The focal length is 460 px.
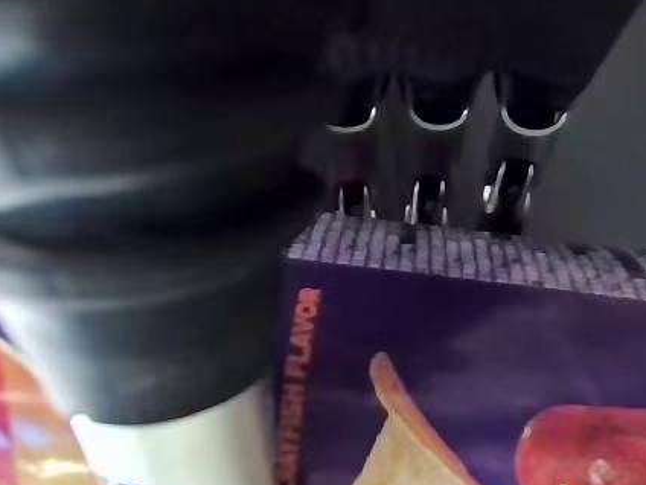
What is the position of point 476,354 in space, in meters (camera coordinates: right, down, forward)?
(0.029, 0.021, 0.083)

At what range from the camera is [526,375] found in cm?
8.2

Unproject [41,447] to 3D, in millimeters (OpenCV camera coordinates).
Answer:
(-52, 38, 84)

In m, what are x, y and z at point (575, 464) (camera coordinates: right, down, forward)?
(0.047, 0.041, 0.079)

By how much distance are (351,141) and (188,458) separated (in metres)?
0.091

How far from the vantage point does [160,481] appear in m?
0.063

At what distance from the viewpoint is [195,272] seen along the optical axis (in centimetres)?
5.2

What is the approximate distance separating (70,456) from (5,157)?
0.062 meters

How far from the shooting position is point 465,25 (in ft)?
0.232

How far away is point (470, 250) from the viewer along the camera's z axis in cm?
9.5

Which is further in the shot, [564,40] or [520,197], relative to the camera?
[520,197]

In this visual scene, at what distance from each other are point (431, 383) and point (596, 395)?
0.031 m

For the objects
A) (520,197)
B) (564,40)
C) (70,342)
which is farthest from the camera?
(520,197)

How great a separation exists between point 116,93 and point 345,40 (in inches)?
1.27

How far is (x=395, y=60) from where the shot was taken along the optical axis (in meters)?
0.074

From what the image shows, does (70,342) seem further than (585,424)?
No

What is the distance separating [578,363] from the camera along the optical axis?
8.2cm

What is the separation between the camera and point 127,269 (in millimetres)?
50

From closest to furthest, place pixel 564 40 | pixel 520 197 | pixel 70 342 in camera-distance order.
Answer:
pixel 70 342 → pixel 564 40 → pixel 520 197

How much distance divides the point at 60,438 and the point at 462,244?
0.086 metres

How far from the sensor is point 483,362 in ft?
0.272

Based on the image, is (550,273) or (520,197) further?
(520,197)
